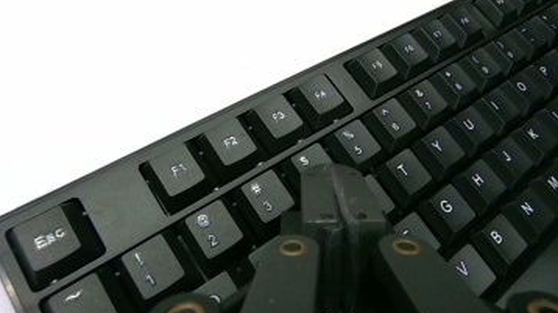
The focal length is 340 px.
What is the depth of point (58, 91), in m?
0.13
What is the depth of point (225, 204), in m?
0.10
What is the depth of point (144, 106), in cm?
13.5
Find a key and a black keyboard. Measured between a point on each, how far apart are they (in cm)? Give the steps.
Key: at (53, 240), depth ≈ 9.1 cm
Black keyboard: at (471, 108), depth ≈ 13.7 cm
Offset across the image ≈ 14.3 cm
Depth offset = 13.7 - 9.1 = 4.6 cm
Distance = √(offset across the image² + depth offset²) = √(14.3² + 4.6²) = 15.0 cm
